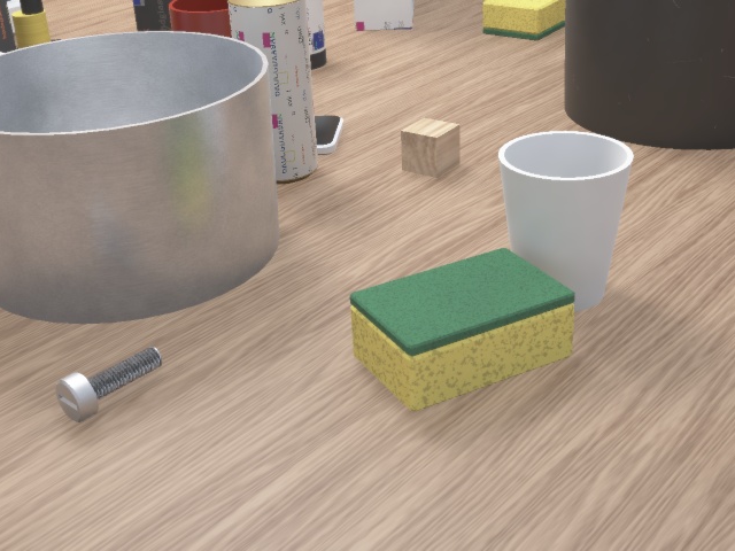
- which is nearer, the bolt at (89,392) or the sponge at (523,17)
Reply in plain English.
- The bolt is nearer the lens.
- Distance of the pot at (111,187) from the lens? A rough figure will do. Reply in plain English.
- 57 cm from the camera.
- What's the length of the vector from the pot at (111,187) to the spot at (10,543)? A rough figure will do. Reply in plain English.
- Best guess: 20 cm.
